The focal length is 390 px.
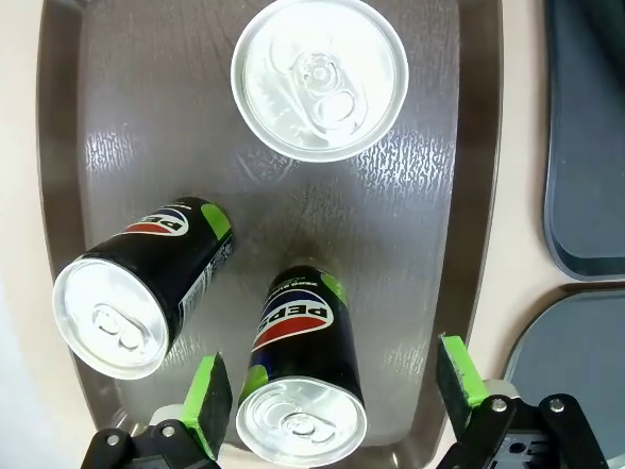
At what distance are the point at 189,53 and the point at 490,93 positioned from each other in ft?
0.595

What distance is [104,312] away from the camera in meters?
0.128

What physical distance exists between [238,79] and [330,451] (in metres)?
0.144

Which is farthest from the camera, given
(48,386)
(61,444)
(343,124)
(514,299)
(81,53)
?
(61,444)

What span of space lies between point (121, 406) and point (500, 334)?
0.323 metres

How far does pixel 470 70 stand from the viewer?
0.208m

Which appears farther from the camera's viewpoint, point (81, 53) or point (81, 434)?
point (81, 434)

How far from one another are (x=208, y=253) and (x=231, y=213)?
59mm

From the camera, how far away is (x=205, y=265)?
176mm

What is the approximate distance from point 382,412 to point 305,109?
257 mm

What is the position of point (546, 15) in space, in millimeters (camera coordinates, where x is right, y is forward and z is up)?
(159, 197, 149)

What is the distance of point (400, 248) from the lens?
0.244 metres

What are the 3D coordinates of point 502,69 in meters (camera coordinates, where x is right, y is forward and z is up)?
(0.109, 0.190, 0.095)

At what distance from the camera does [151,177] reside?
23.1 cm

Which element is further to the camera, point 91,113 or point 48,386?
point 48,386

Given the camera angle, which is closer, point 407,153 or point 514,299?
point 407,153

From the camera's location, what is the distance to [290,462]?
5.67 inches

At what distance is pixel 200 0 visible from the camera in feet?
0.654

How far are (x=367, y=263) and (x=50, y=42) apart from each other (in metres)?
0.259

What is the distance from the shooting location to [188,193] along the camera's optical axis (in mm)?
234

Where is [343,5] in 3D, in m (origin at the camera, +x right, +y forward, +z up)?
(0.009, 0.099, 0.067)

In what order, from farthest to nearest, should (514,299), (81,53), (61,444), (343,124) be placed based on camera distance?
(61,444), (514,299), (81,53), (343,124)

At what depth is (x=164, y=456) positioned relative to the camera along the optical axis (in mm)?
78
